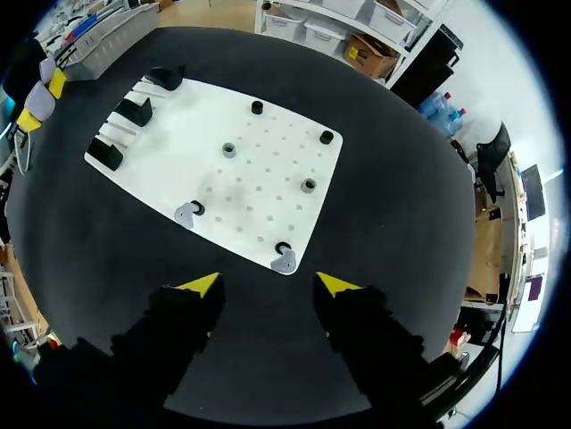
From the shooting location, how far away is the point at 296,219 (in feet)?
0.54

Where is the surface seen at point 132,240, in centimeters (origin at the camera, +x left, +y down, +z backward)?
(14.1, 3.2, -14.7)

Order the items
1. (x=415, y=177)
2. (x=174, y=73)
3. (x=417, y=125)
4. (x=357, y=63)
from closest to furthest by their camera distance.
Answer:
(x=174, y=73) → (x=415, y=177) → (x=417, y=125) → (x=357, y=63)

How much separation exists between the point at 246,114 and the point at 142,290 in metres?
0.21

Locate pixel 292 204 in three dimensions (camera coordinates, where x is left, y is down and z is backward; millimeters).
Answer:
(-16, -4, -168)

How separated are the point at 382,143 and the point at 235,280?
233mm

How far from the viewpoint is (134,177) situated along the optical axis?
0.503 feet

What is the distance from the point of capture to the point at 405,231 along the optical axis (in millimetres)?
185

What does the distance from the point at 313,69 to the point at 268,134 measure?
0.506 feet

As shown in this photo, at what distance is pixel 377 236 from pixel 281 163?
126mm

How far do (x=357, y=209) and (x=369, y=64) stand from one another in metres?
1.48

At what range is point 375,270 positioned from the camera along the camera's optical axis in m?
0.17

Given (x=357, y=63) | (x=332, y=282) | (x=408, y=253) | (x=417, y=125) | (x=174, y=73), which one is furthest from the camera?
(x=357, y=63)

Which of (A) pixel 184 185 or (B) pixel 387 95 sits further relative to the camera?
(B) pixel 387 95

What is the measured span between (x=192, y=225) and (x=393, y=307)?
0.23 m

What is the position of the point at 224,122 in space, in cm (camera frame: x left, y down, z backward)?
(5.2, -8.9, -17.7)

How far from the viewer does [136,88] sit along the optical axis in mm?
173

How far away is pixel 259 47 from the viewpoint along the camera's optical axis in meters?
0.22

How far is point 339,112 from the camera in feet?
0.68

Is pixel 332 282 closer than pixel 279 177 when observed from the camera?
Yes

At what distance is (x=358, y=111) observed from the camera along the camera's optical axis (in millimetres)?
212

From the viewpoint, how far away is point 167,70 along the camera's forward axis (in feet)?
0.52

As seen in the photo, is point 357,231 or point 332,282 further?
point 357,231
